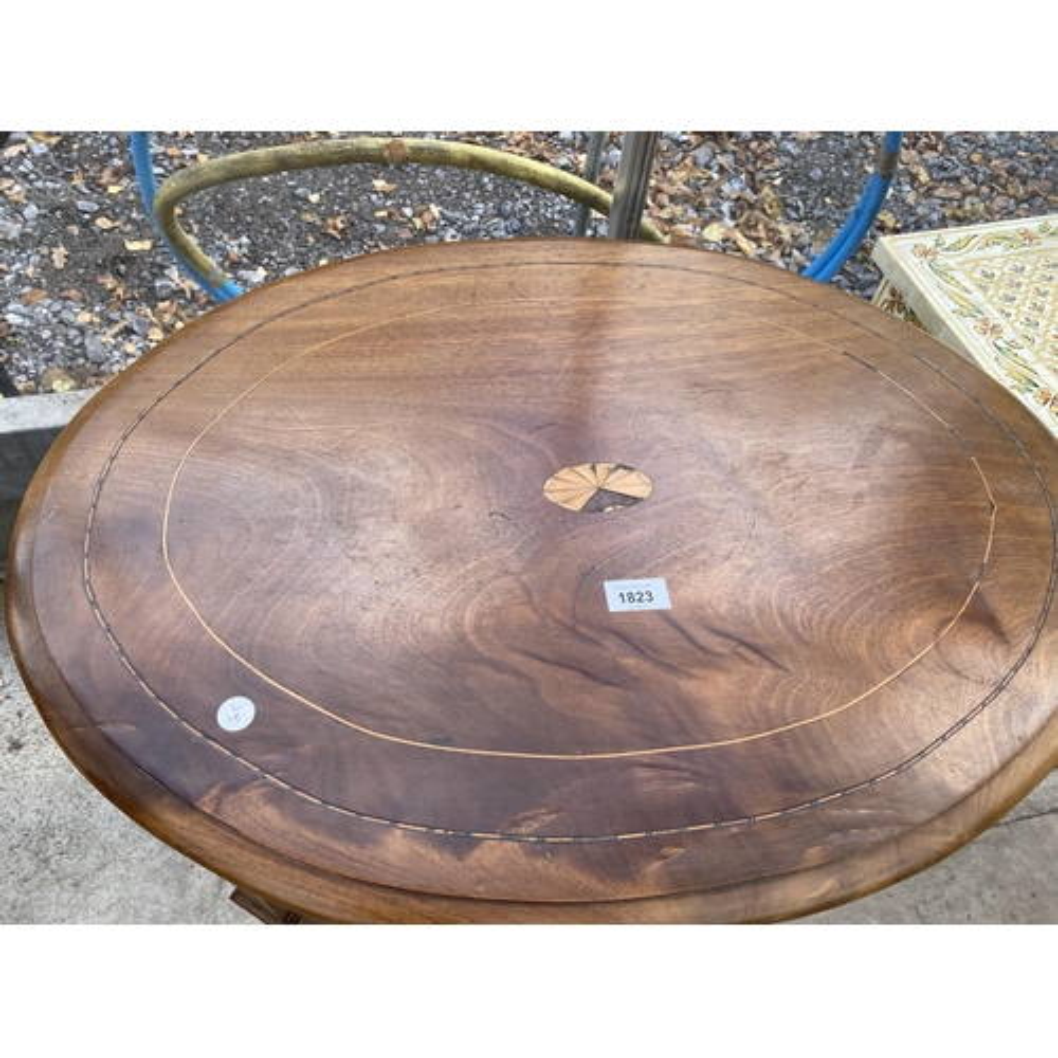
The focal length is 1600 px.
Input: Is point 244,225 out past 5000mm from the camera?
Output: no
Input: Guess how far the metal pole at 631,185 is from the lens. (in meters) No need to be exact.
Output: It's about 1.79m away.
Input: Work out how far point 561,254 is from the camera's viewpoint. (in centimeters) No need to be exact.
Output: About 156cm.
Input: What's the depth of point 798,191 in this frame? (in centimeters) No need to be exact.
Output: It's 251cm away.
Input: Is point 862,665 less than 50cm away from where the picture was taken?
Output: no
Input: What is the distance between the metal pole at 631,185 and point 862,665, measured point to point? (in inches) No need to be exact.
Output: About 29in, straight-line.
